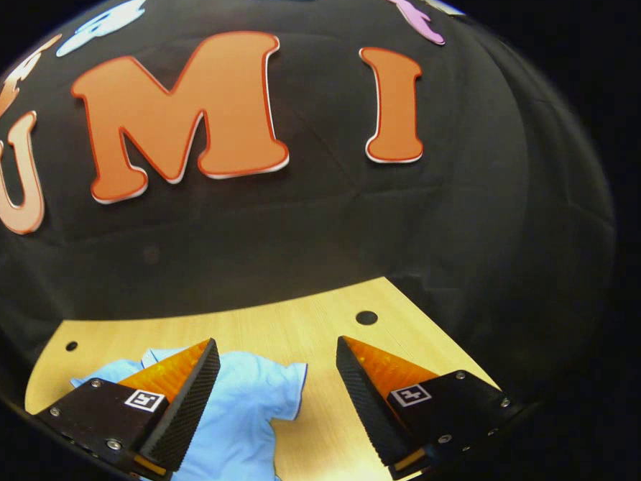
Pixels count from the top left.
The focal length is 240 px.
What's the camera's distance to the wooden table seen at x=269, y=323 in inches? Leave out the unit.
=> 19.3
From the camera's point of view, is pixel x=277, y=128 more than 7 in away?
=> yes
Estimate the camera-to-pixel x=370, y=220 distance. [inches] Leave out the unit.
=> 20.5
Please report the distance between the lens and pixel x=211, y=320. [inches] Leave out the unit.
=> 19.3
